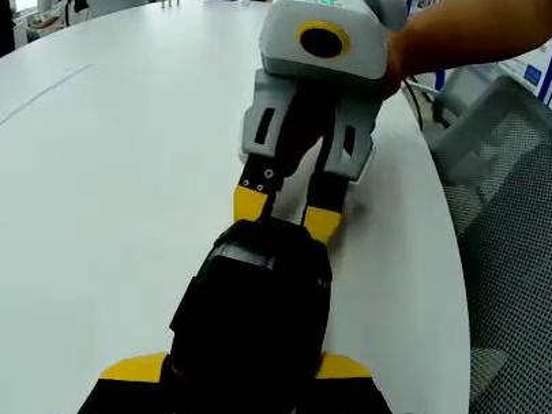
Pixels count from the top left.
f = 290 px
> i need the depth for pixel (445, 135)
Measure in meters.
The range from the camera to pixel (445, 135) is 0.327 m.
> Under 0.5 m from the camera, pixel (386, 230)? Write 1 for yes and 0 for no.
1
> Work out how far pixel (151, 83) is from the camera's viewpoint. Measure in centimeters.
From the viewpoint of this photo, pixel (151, 83) is 36.0 cm away.
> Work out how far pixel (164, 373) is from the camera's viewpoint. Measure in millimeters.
Pixel (164, 373) lies at roughly 80 mm from the camera.
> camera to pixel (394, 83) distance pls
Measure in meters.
The distance from the camera to pixel (394, 83) is 0.209 m.
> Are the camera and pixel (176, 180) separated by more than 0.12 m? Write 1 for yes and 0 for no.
1
